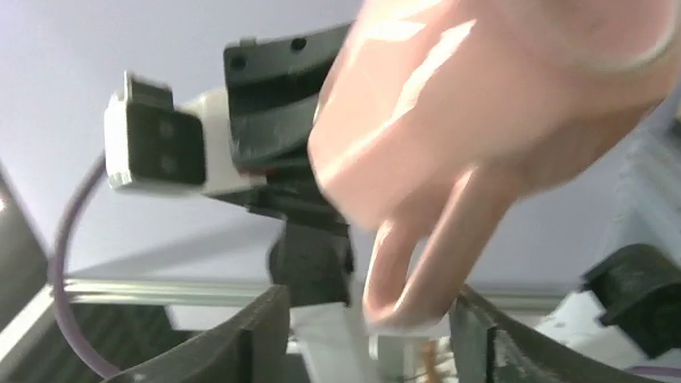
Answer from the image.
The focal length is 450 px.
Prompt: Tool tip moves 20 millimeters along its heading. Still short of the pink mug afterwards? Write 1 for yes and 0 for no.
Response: 0

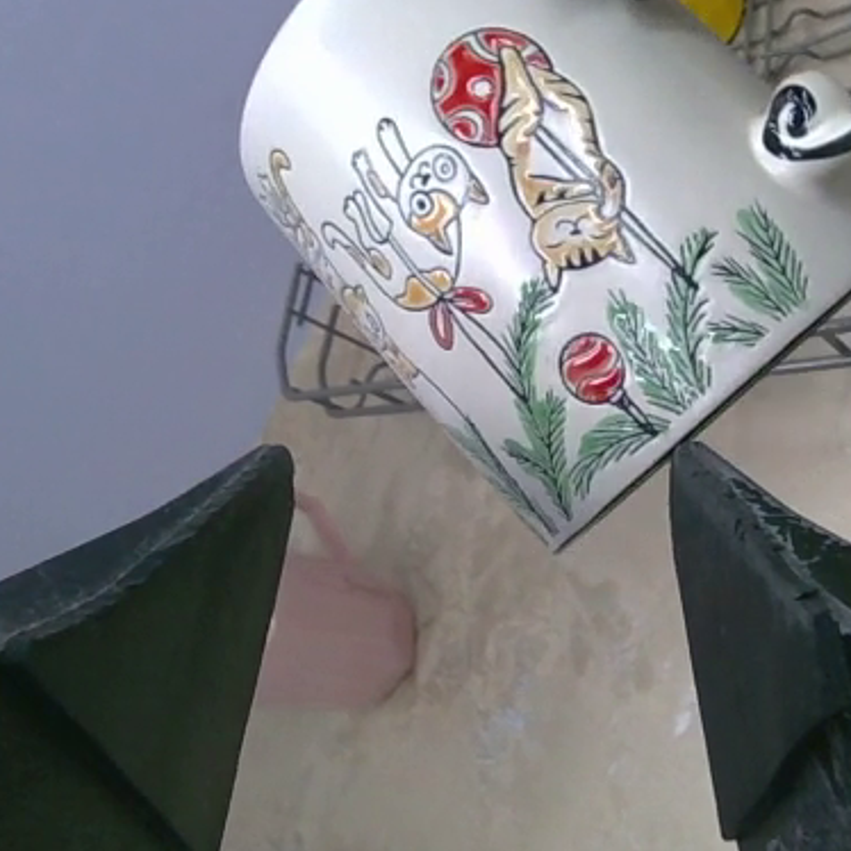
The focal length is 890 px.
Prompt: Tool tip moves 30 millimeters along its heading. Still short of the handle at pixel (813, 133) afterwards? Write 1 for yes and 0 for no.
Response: 1

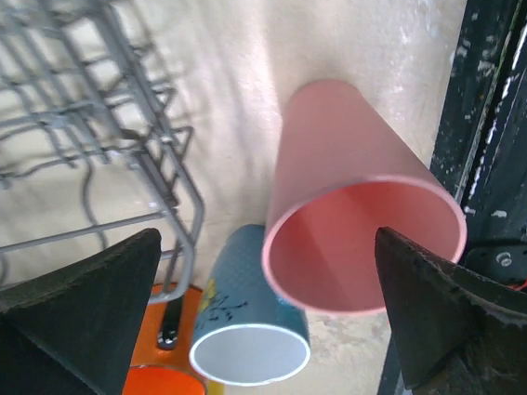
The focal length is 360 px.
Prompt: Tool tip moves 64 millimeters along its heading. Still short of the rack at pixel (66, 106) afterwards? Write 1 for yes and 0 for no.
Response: 1

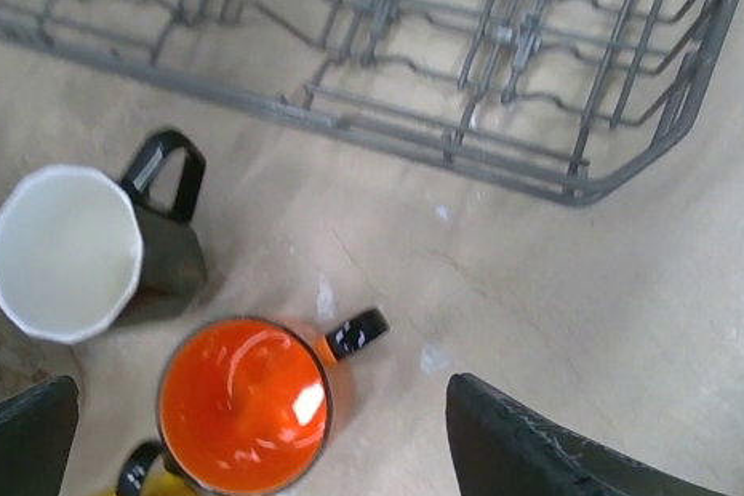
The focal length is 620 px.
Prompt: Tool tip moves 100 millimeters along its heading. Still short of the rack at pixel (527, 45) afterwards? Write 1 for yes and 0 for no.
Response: 1

